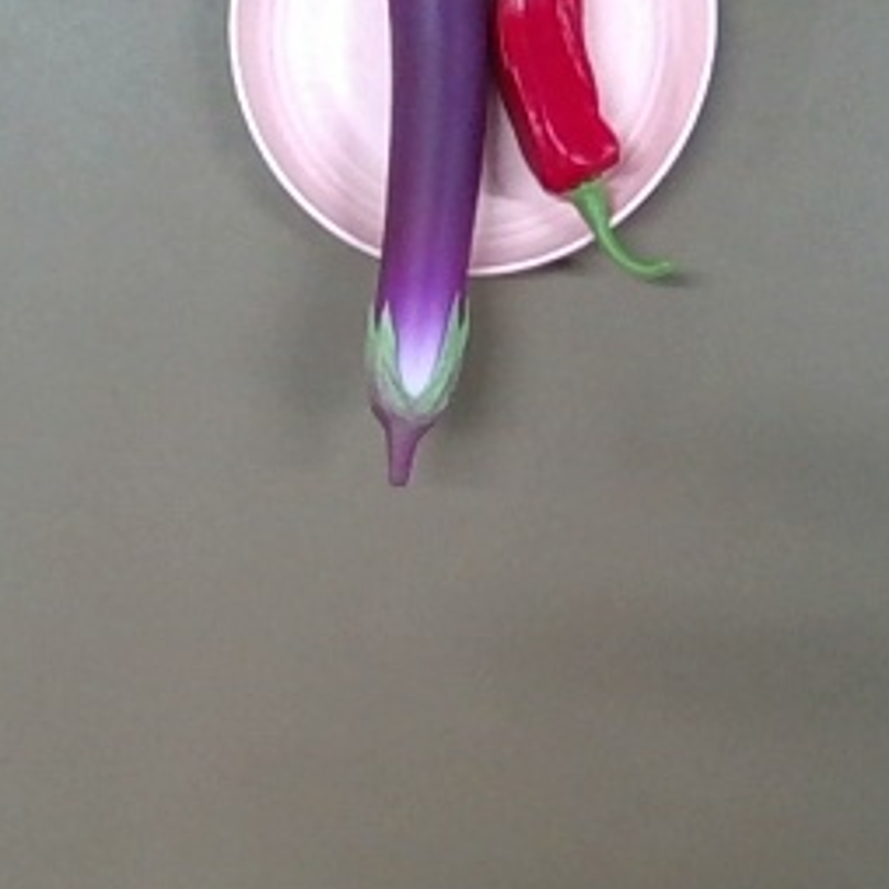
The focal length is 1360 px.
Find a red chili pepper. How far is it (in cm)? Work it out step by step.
Position in the image: (565, 138)
Edges: (501, 88), (589, 65)
Size in the image = √((589 - 501)² + (88 - 65)²) = 91 px
Physical size ≈ 3.6 cm
Depth = focal length × physical size / size in the image = 1360 × 3.6 / 91 = 53.8 cm
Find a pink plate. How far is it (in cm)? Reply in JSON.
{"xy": [309, 40], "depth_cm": 57.3}
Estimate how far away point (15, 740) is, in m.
0.65
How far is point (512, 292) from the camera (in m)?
0.60
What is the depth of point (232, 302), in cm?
60.6
